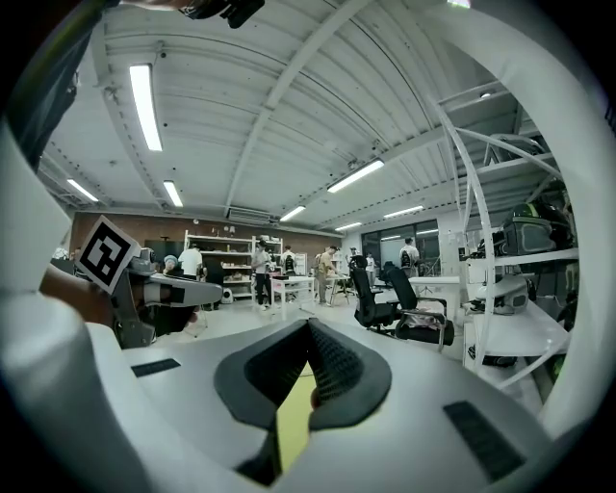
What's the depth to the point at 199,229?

3.81 m

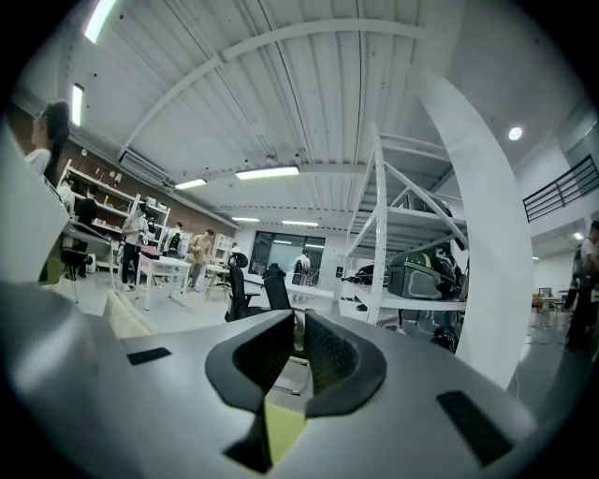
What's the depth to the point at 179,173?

2.86 m

